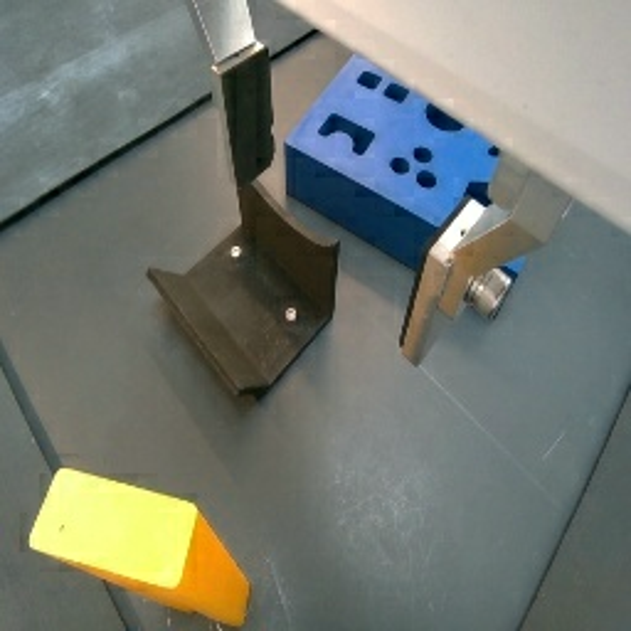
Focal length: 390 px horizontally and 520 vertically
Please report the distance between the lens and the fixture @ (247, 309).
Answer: approx. 0.341 m
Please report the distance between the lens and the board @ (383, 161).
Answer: approx. 0.361 m
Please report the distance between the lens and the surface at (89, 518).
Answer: approx. 0.129 m
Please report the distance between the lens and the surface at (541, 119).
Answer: approx. 0.066 m
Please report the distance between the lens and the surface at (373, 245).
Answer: approx. 0.381 m
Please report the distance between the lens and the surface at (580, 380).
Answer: approx. 0.320 m
